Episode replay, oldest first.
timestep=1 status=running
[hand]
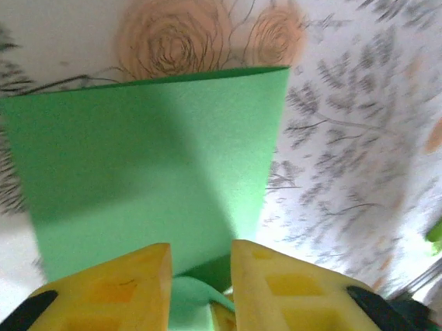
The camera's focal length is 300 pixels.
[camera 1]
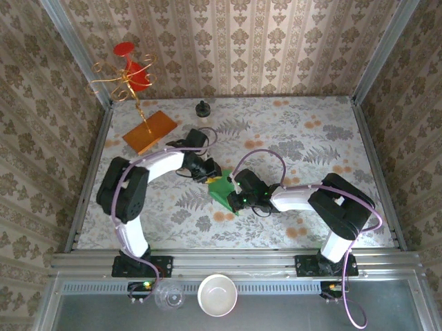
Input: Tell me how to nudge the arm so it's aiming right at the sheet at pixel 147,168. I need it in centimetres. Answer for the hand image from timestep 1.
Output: left: 1.9 cm, up: 1.8 cm
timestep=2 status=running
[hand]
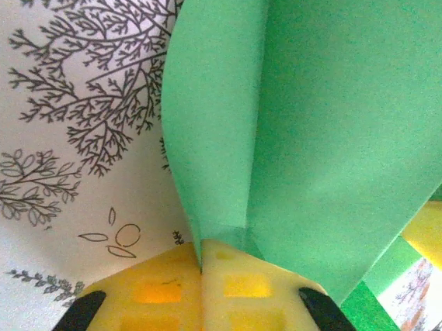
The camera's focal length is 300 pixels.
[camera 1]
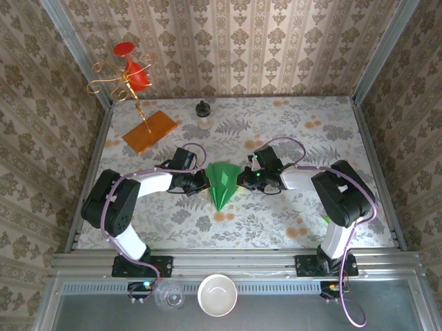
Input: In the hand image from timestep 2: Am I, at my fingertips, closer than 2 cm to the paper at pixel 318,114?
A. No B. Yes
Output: A
